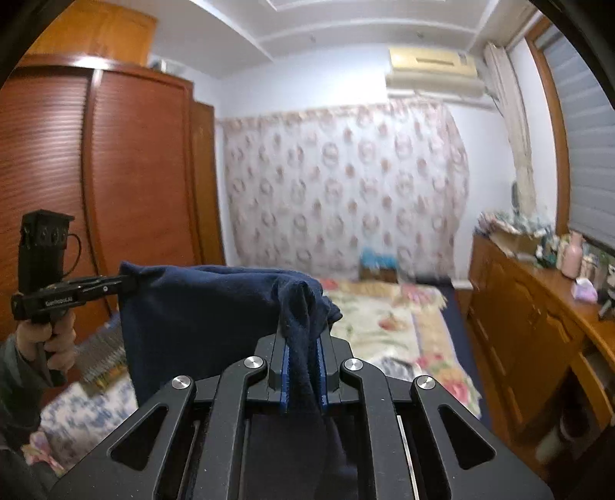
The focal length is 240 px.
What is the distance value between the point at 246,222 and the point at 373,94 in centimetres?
171.9

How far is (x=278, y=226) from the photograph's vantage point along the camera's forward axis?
2.235m

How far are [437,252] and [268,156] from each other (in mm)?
1733

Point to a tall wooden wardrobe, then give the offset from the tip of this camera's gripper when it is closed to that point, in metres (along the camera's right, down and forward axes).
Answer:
(115, 173), offset (-0.876, -0.419, 0.690)

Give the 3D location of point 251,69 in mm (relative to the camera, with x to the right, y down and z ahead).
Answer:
(-507, -1918, 1878)

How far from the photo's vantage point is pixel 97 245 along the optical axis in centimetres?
77.3

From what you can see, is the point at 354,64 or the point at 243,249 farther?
the point at 243,249

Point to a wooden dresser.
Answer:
(530, 307)

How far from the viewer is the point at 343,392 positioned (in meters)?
0.070

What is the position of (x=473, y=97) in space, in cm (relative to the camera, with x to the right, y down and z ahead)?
(147.9, -133.9, 127.8)

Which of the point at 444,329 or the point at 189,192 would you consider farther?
the point at 189,192

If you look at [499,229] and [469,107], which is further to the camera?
[469,107]

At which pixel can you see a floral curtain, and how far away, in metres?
(345, 184), 1.937 metres

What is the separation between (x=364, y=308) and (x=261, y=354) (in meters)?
1.157

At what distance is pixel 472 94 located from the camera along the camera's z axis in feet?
4.051

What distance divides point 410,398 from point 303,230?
2127mm

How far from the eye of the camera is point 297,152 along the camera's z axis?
1.982 meters

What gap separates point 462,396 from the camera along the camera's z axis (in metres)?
0.526

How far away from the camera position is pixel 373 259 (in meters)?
1.916

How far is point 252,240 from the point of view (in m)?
2.375
